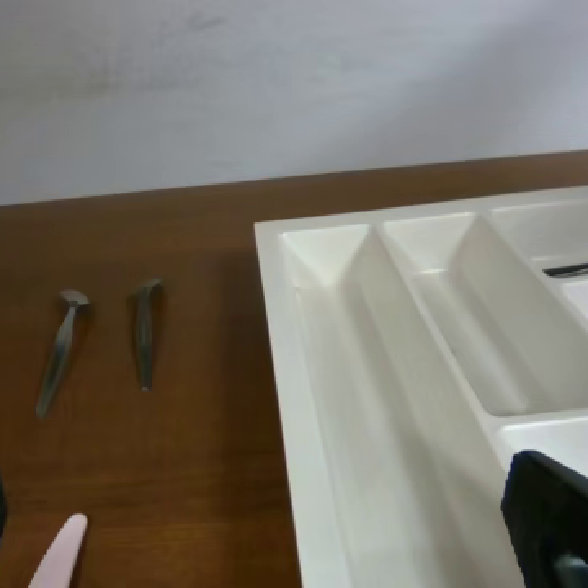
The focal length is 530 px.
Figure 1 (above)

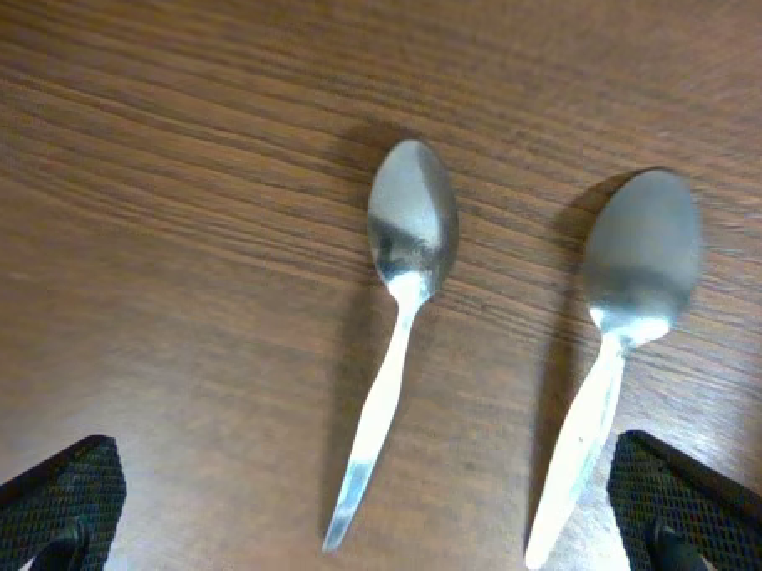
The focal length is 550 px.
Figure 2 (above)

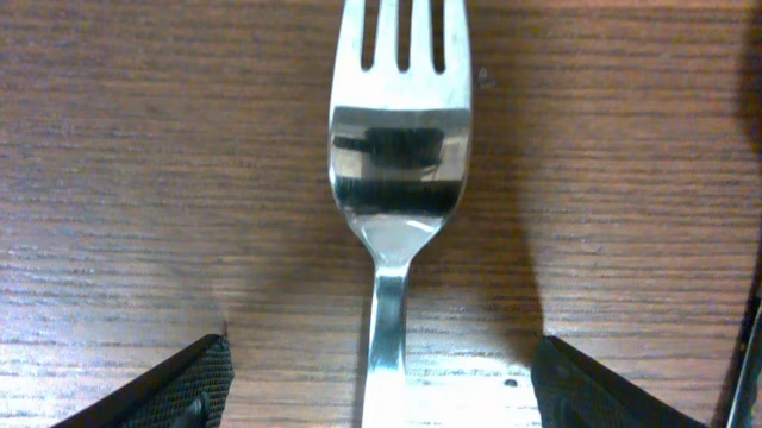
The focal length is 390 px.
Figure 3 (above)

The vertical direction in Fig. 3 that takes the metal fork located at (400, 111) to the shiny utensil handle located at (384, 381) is down.
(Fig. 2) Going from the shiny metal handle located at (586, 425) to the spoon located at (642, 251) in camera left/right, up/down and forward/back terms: 0.008 m to the right, 0.049 m up and 0.016 m back.
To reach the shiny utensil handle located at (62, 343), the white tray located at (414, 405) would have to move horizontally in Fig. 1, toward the left.
